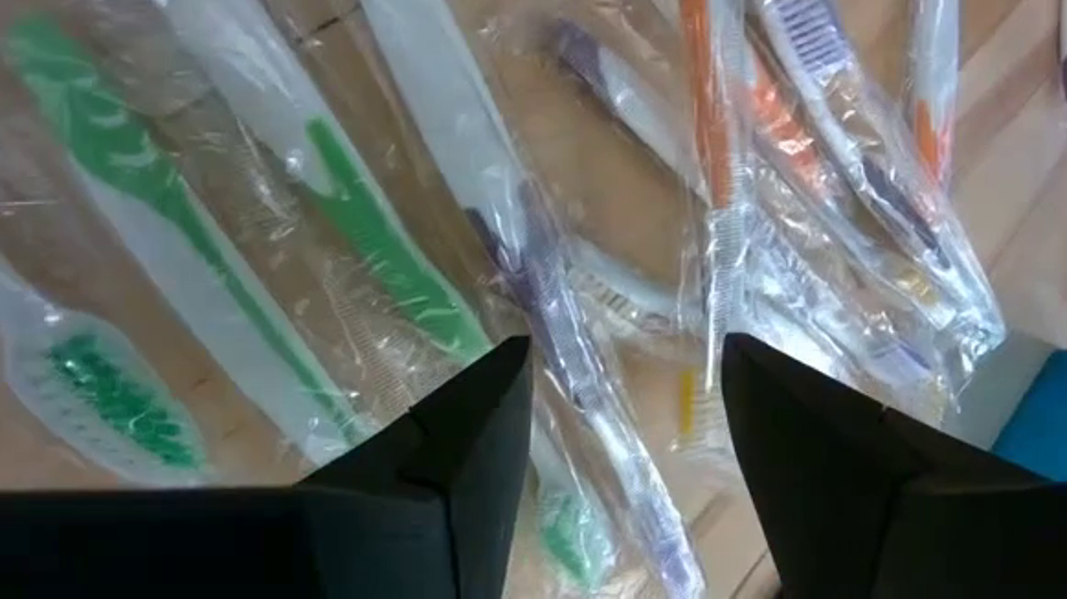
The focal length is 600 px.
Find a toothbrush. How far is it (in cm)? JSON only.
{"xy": [193, 265], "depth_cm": 9.4}
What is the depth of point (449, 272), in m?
0.12
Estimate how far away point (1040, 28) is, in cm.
24.9
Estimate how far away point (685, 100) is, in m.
0.14
